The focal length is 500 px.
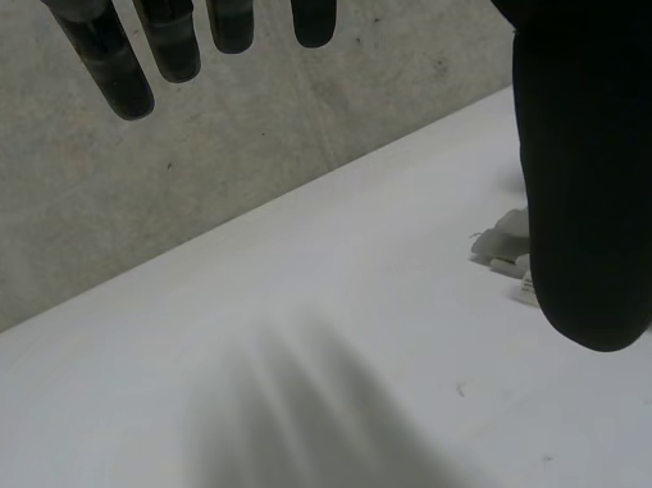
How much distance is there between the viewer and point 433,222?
0.421 metres

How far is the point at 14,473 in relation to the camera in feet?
1.038

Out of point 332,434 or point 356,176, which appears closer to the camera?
point 332,434

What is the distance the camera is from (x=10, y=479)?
1.022ft

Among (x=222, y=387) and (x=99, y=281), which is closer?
(x=222, y=387)

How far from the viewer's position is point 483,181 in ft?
1.521

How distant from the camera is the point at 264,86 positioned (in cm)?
67.0

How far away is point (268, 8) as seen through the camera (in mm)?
650

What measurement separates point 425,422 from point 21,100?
0.591 metres

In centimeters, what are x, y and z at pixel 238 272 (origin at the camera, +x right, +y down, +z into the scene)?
(-8.5, 2.7, 49.2)

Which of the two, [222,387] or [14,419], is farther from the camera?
[14,419]

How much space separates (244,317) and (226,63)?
389 millimetres

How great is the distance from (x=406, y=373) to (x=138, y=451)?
0.158 meters

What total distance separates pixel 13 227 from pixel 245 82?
13.24 inches

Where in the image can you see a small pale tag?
(529, 290)

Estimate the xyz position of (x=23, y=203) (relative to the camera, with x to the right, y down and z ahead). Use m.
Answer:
(-0.363, -0.049, 0.605)

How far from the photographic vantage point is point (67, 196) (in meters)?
0.620

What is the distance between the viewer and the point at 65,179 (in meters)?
0.615
